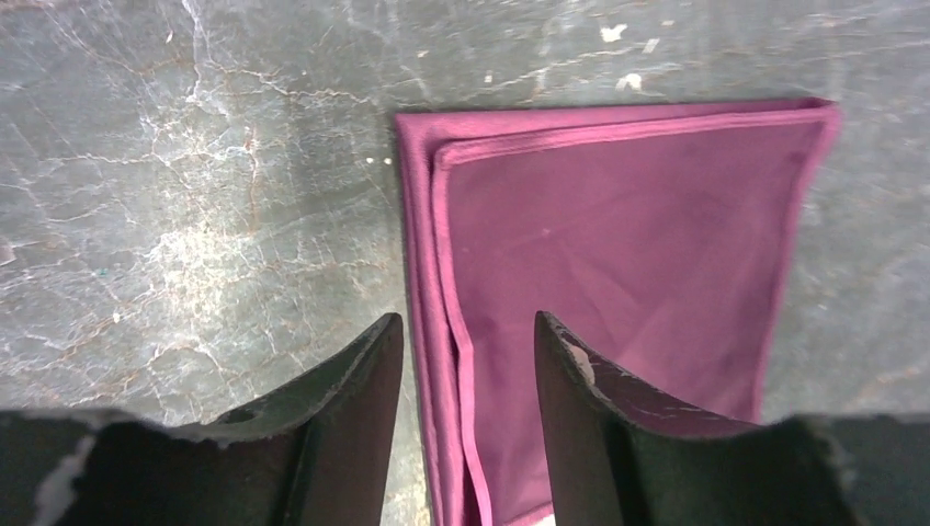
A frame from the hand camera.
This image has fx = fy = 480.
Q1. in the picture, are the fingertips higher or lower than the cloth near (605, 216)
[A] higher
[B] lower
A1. [B] lower

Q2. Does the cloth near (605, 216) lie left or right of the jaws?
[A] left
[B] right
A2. [B] right

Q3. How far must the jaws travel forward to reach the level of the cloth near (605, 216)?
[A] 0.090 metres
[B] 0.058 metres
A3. [A] 0.090 metres

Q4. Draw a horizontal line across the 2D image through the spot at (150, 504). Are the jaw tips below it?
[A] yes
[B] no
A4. [B] no

